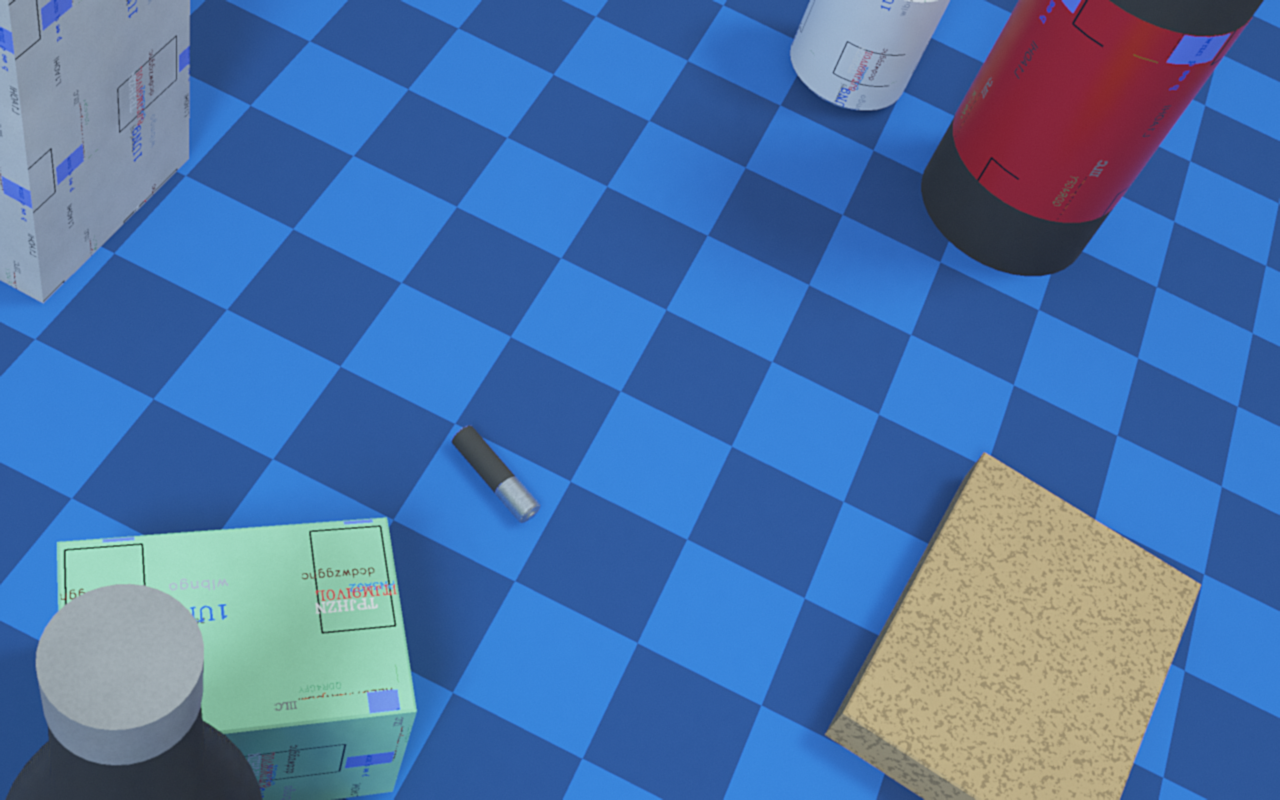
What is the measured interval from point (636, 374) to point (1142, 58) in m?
0.246

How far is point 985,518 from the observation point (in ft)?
2.047

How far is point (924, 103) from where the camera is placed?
79.8 cm

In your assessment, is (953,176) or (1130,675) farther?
(953,176)

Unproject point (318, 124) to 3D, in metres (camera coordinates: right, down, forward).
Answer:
(-0.145, -0.124, 0.689)

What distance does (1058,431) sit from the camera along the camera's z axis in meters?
0.689

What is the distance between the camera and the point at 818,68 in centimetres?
76.3

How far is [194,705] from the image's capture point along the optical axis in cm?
29.5

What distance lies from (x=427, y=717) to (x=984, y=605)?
0.722ft

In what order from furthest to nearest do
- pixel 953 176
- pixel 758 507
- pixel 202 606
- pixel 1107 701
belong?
pixel 953 176 > pixel 758 507 > pixel 1107 701 > pixel 202 606

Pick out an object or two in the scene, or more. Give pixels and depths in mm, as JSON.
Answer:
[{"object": "battery", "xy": [496, 474], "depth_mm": 594}]

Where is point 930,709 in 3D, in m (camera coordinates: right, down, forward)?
(0.107, 0.114, 0.567)

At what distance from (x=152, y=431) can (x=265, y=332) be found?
64 millimetres

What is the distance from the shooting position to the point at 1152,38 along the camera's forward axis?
621 millimetres

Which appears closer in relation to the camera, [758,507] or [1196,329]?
[758,507]

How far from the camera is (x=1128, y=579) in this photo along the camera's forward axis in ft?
2.045

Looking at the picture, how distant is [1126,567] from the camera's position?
2.056ft

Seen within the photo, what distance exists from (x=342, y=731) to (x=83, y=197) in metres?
0.247
